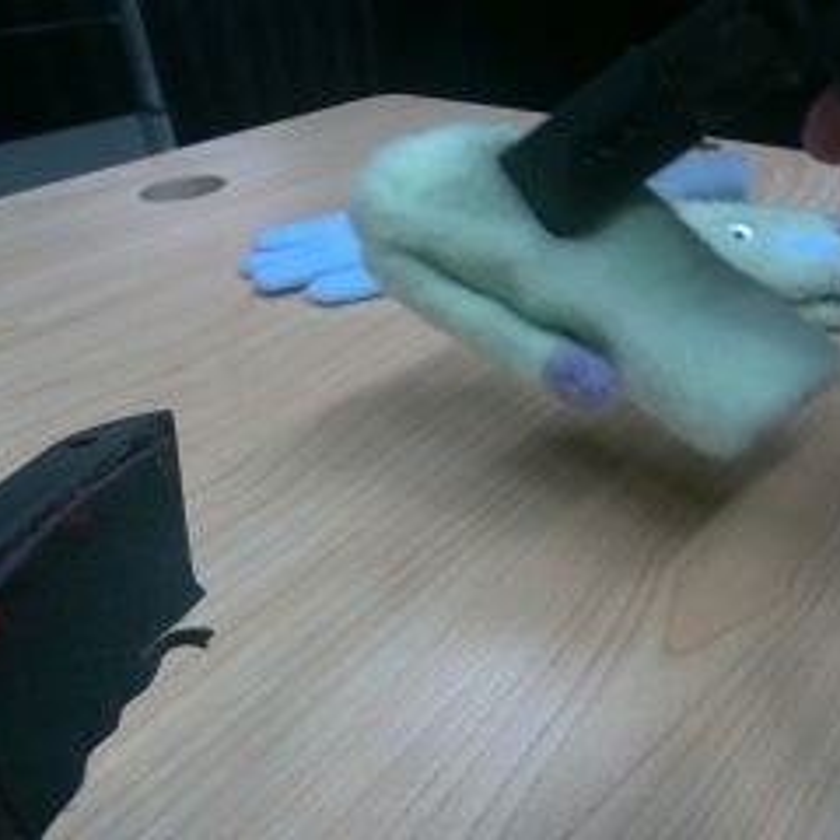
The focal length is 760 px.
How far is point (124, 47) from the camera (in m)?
1.593
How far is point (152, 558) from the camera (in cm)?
8.3
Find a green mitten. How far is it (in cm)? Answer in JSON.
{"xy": [614, 309], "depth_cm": 17.3}
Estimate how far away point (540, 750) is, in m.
0.143
